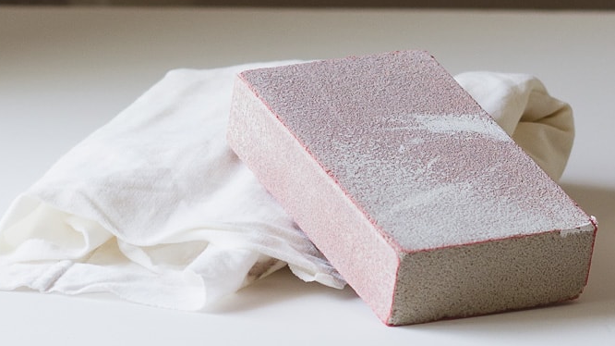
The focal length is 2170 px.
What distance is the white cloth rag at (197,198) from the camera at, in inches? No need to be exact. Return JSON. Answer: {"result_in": 26}
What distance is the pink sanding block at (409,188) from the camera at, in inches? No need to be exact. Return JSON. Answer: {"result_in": 25}
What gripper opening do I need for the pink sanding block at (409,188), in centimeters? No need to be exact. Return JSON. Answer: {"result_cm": 6}
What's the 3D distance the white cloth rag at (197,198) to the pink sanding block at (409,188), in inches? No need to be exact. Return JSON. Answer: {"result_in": 3}
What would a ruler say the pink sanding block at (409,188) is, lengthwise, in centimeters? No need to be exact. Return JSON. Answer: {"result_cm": 12}
